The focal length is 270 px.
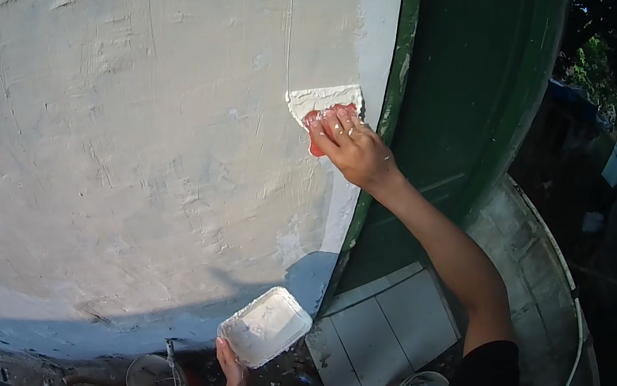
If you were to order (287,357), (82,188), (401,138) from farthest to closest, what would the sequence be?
1. (287,357)
2. (401,138)
3. (82,188)

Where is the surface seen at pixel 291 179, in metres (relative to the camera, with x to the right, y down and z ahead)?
(-0.031, -0.026, 0.497)

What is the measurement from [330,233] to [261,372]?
45.59 inches

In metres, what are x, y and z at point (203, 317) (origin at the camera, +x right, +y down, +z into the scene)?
(-0.349, 0.438, 0.813)

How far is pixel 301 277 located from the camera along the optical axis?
0.860 metres

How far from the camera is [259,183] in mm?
471

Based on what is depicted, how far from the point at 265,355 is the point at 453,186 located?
45.23 inches

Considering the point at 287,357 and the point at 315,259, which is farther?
the point at 287,357

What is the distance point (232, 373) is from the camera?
0.411 m

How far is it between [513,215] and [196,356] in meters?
1.758

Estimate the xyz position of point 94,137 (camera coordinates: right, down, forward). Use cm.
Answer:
(-28.6, -7.1, 27.3)

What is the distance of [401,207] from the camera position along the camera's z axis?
352 millimetres

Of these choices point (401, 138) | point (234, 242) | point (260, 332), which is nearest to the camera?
point (260, 332)

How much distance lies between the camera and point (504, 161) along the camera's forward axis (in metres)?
1.106

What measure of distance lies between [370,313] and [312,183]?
133.5 centimetres

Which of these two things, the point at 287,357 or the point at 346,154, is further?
the point at 287,357

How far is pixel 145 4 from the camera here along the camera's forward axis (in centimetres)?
19.7

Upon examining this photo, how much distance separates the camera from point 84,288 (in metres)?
0.473

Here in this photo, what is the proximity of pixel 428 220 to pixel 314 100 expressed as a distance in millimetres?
236

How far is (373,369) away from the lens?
1.329m

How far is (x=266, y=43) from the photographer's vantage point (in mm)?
301

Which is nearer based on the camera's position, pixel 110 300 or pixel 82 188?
pixel 82 188

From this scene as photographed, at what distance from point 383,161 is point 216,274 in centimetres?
50.8
